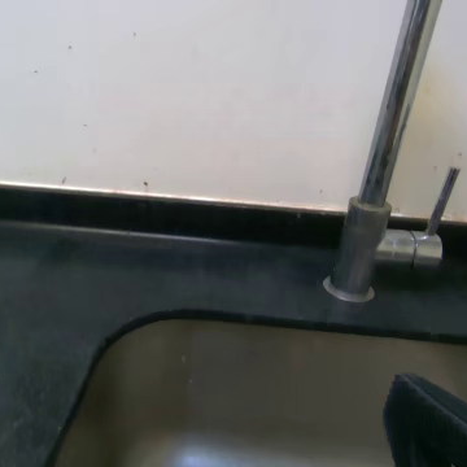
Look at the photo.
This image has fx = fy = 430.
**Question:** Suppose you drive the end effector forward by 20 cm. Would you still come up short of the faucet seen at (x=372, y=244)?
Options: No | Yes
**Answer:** Yes

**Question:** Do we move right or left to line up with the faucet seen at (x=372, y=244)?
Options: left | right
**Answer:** right

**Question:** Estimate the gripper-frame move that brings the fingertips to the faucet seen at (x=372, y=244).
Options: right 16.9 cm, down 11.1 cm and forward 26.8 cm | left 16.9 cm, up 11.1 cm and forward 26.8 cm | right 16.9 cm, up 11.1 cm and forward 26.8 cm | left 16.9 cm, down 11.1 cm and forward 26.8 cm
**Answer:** right 16.9 cm, down 11.1 cm and forward 26.8 cm

